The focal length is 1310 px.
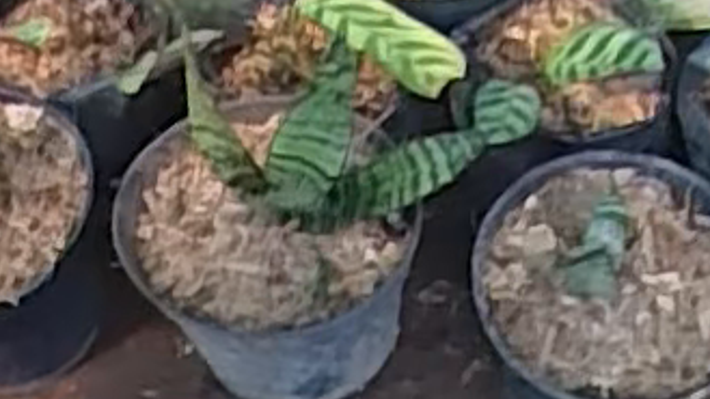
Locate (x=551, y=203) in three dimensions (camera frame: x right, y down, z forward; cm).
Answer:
(8.7, 0.2, 57.2)

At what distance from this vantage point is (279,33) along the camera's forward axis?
69.1 cm

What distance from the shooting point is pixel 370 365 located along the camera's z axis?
2.012 feet

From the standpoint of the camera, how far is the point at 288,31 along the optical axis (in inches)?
26.99

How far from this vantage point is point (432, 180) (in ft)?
1.713

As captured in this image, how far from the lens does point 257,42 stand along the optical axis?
0.700m

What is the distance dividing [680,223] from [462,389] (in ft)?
0.460

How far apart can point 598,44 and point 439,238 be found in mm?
155

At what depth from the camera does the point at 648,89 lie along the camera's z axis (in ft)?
2.060

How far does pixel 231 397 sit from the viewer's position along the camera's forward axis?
63.4 centimetres

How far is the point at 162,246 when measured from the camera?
0.594 m

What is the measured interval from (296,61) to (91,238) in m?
0.140

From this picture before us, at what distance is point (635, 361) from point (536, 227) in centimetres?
7.3

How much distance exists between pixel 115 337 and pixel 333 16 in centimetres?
20.3

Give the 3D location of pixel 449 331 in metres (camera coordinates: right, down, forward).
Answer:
(0.047, 0.066, 0.649)

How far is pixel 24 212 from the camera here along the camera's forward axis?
584 millimetres

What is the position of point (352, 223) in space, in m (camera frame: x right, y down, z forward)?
(-0.001, 0.010, 0.568)
